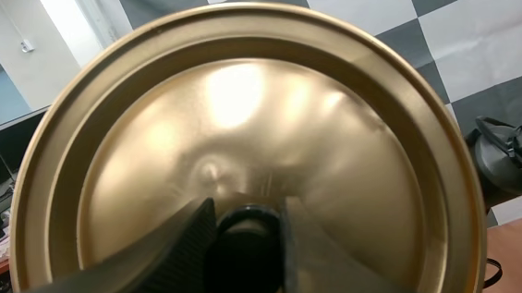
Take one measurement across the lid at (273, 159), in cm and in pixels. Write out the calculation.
Physical span ≈ 17.3 cm
Opposite edges: (35, 134), (477, 182)
Apparent span = √((477 − 35)² + (182 − 134)²) = 445 px
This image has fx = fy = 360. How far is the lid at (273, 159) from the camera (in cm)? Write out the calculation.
Distance = focal length × physical span / apparent span = 360 × 17.3 / 445 = 14.0 cm
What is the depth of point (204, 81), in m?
0.149
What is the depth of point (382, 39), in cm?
60.9
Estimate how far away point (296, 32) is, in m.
0.145
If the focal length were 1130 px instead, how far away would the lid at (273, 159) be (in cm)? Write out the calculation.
Distance = focal length × physical span / apparent span = 1130 × 17.3 / 445 = 43.9 cm
